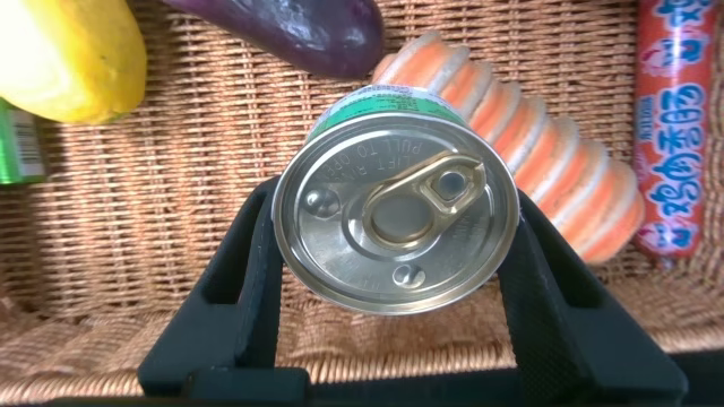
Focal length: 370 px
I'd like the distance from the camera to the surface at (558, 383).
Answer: Approximately 8.0 cm
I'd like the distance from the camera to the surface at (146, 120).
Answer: Approximately 19.6 cm
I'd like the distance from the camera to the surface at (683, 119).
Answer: Approximately 17.6 cm
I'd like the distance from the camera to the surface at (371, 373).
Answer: Approximately 15.2 cm
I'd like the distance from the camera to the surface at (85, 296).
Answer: Approximately 21.0 cm
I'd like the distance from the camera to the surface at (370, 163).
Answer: Approximately 9.8 cm
